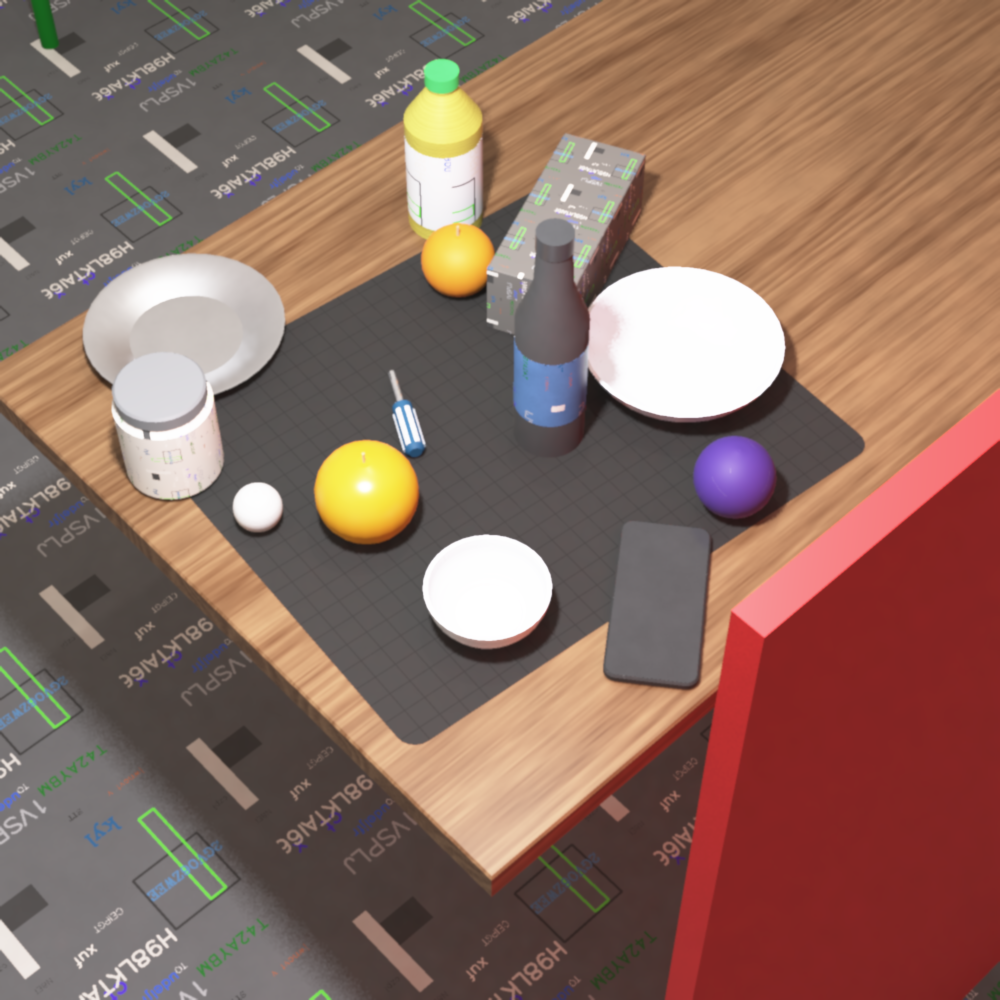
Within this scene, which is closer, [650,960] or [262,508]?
[262,508]

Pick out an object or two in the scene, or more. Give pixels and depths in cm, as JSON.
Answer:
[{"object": "plate", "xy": [187, 317], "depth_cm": 168.0}, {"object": "ball", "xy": [734, 477], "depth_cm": 149.7}]

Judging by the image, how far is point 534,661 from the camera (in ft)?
4.791

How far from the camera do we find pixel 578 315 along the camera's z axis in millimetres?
1474

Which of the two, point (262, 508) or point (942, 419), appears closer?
point (262, 508)

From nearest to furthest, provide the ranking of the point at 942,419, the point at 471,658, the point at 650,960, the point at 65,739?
the point at 471,658 → the point at 942,419 → the point at 650,960 → the point at 65,739

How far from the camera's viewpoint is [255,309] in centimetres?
167.7

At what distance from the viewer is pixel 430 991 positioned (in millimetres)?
2008

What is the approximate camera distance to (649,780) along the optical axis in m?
2.165

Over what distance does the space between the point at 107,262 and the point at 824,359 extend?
1.343 meters

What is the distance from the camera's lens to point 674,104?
6.117ft

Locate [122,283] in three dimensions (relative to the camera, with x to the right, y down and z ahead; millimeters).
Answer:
(-337, -193, 1688)

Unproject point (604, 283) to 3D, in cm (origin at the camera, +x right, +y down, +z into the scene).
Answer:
(9.4, -19.6, 170.9)

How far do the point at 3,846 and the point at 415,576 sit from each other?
0.841m

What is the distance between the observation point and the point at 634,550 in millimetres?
1516

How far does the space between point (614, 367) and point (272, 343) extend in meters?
0.297

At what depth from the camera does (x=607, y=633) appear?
1468mm

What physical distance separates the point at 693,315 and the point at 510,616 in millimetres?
356
